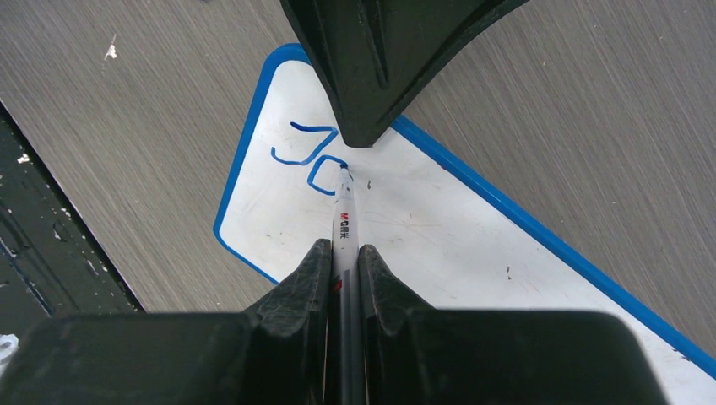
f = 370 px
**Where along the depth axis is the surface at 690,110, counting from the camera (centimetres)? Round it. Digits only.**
36

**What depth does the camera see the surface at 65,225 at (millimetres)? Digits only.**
314

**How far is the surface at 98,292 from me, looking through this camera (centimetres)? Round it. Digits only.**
32

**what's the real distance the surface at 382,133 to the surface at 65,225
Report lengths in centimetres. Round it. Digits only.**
31

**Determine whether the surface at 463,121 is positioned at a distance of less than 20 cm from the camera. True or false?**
False.

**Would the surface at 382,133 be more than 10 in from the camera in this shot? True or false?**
False.

